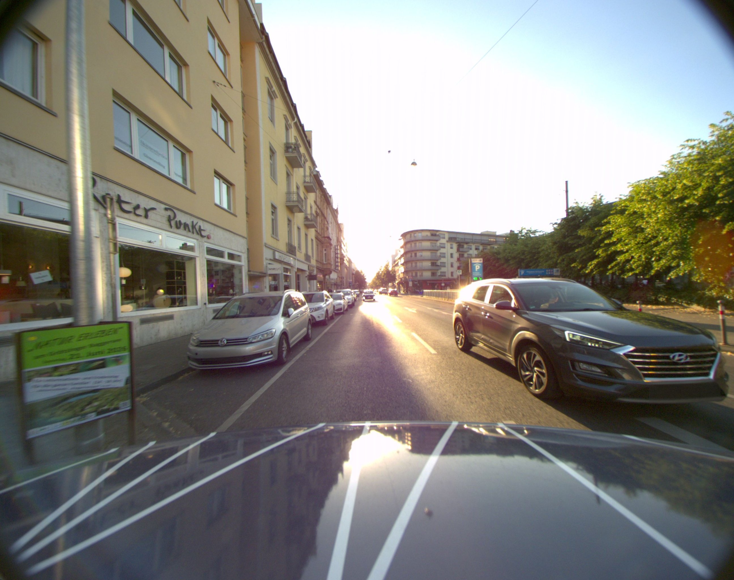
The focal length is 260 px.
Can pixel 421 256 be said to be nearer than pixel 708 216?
No

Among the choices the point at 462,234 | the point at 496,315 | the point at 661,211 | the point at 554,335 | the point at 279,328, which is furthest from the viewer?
the point at 462,234

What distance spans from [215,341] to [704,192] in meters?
19.7

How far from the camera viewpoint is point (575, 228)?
2188cm

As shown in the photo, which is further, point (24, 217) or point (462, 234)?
point (462, 234)

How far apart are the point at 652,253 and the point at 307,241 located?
26.2m

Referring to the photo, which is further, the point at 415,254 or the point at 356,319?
the point at 415,254

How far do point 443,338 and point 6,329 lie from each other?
32.1 ft

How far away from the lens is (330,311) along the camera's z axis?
13021 millimetres

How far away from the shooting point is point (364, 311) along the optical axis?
789 inches

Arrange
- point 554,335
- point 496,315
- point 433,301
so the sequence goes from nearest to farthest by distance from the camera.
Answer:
point 554,335 → point 496,315 → point 433,301

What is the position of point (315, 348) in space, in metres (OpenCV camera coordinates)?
(-1.56, 1.65, 7.62)

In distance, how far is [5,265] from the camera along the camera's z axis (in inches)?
480

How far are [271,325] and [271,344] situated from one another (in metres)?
0.60

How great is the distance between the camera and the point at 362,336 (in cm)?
942

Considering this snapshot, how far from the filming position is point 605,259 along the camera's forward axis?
1744 cm

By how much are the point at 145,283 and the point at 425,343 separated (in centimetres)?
1456

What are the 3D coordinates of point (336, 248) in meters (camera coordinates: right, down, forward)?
(-6.11, -8.39, 48.88)

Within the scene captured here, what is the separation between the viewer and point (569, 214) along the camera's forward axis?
23.2 meters

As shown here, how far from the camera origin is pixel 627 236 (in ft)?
51.2

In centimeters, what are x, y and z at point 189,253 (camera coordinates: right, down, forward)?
(-669, -145, 962)

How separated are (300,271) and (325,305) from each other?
15610 mm

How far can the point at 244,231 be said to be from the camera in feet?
44.0
